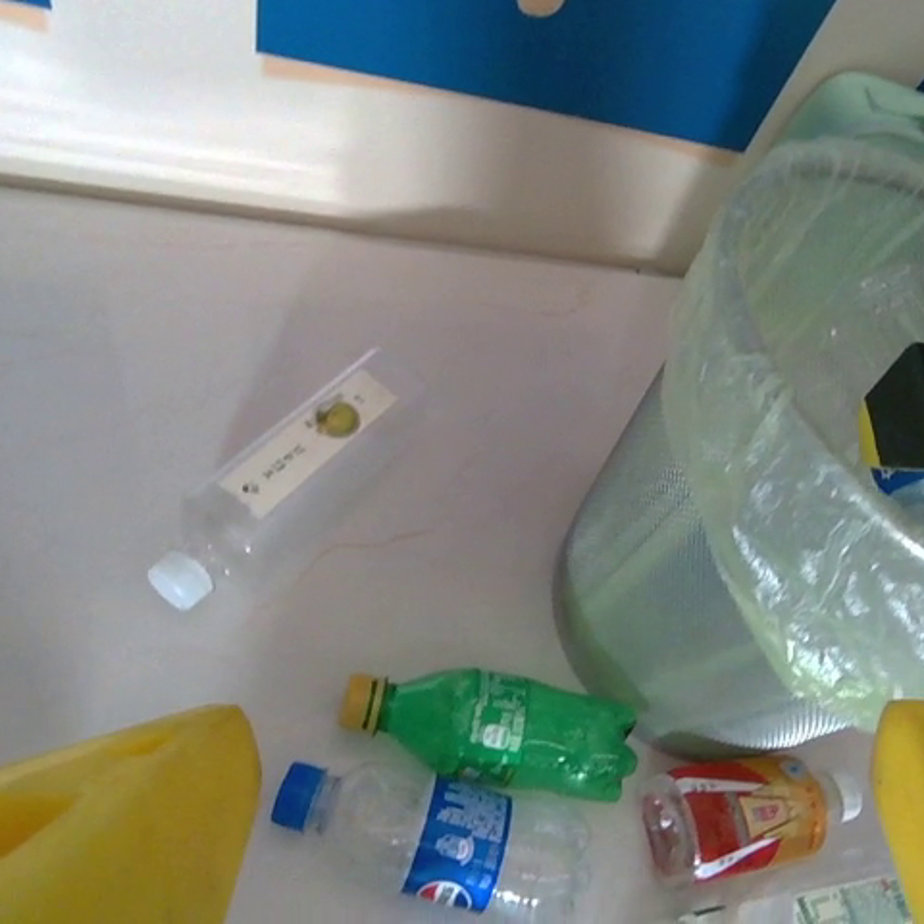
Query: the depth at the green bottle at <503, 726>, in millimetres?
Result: 394 millimetres
